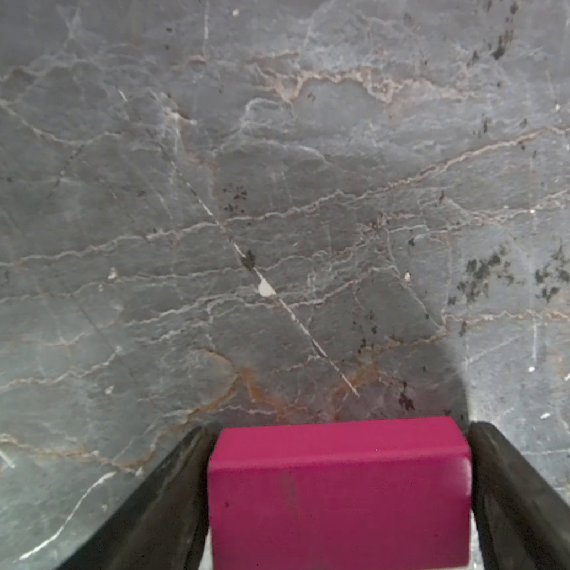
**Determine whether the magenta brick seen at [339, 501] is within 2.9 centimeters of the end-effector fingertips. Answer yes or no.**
Yes.

